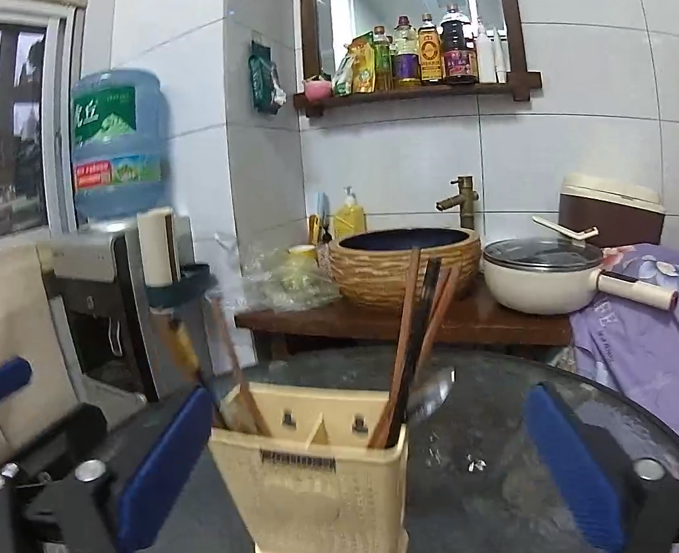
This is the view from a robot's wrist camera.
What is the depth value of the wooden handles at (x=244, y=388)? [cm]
Around 32.1 cm.

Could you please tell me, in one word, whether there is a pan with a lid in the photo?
Yes

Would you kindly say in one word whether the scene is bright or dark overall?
Bright

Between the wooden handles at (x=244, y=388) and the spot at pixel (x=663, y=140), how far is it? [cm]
Around 130.7 cm.

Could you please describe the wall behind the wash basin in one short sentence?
The wall is covered in large white tiles.

